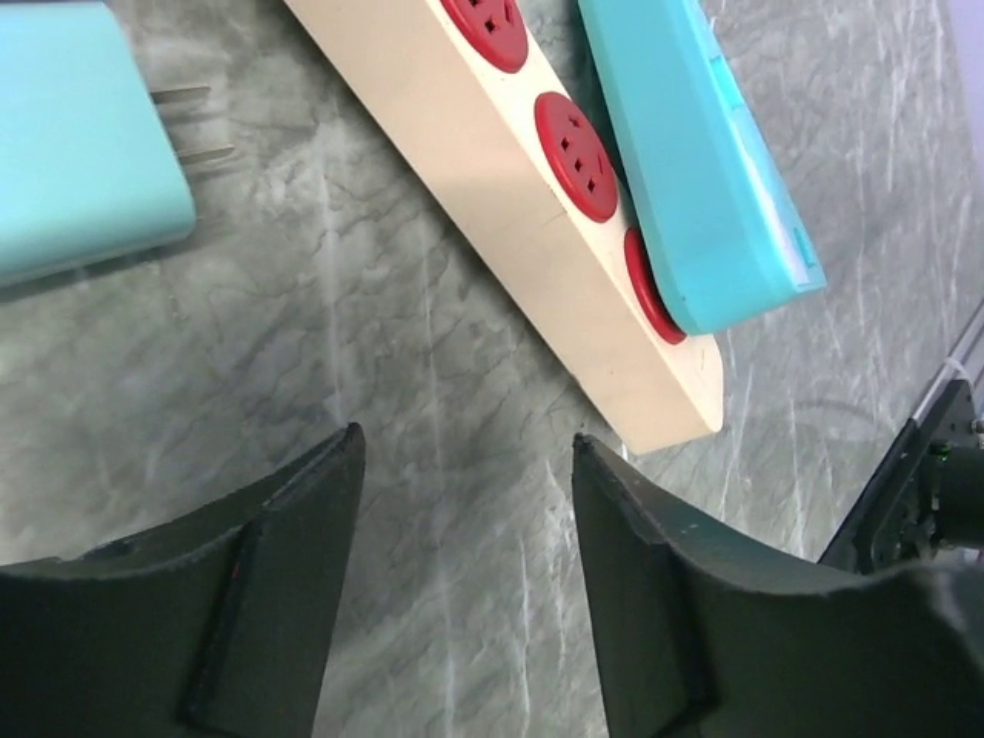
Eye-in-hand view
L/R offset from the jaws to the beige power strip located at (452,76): 0.3 cm to the left
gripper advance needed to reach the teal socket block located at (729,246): 3.5 cm
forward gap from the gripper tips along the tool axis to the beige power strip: 5.4 cm
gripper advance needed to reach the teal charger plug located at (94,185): 0.6 cm
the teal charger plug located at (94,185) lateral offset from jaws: 6.1 cm to the left
